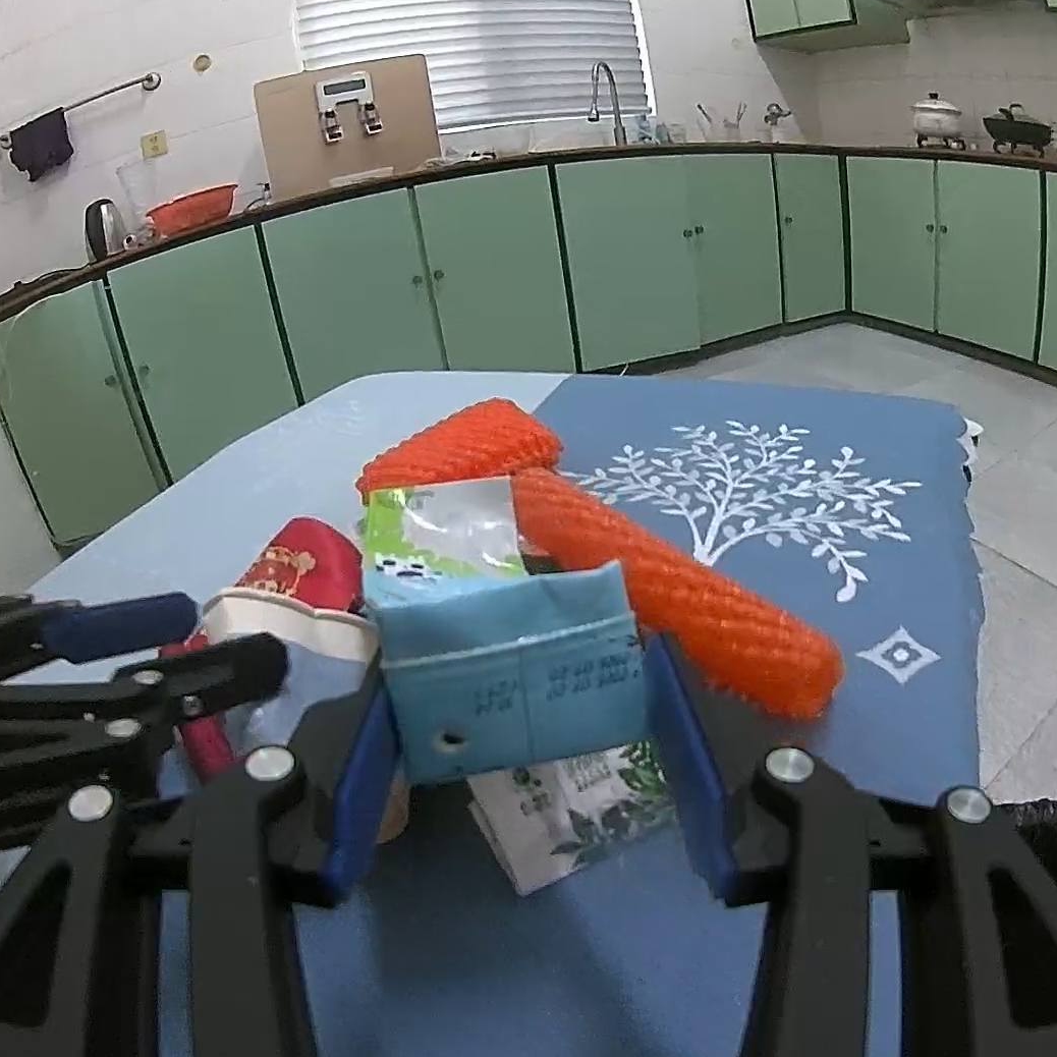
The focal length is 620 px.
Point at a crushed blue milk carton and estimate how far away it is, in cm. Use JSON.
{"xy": [503, 666], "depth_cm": 10.6}
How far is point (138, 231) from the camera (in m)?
1.379
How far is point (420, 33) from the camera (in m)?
1.778
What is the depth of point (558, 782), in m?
0.164
